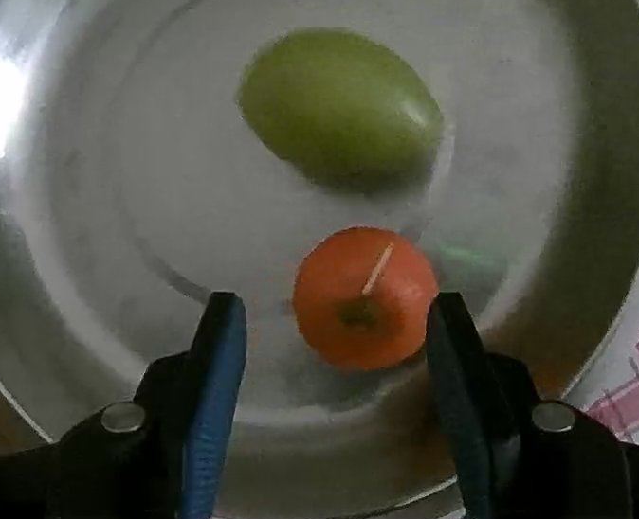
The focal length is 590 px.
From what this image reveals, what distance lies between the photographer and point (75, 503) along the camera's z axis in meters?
0.07

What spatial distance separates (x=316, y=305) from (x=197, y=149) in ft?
0.23

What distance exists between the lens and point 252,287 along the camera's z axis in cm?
17.1

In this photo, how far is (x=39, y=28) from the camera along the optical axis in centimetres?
18.2

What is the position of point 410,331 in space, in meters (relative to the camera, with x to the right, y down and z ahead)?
(0.021, 0.017, 0.136)

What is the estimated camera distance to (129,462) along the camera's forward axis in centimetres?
7.4

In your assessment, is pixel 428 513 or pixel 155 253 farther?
pixel 155 253

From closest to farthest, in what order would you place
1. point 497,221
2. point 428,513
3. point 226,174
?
point 428,513
point 497,221
point 226,174

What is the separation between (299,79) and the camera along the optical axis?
122 millimetres

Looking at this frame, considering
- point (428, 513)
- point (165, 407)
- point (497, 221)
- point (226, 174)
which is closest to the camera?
point (165, 407)

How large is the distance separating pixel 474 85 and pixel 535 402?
106mm

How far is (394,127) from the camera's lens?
0.12 metres

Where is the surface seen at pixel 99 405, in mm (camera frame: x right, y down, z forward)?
(-66, 46, 164)

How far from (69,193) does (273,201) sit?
0.240ft

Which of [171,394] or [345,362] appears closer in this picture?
[171,394]

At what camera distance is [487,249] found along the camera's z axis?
0.509 ft

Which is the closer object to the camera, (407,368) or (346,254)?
(346,254)

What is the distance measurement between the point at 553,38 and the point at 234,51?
0.327 feet

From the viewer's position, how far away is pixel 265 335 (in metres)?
0.17

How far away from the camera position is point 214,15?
0.18 meters

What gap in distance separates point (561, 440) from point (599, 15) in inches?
4.60

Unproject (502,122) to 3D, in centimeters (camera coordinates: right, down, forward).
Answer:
(5.2, -3.8, 15.6)

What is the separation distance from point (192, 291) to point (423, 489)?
0.09 meters
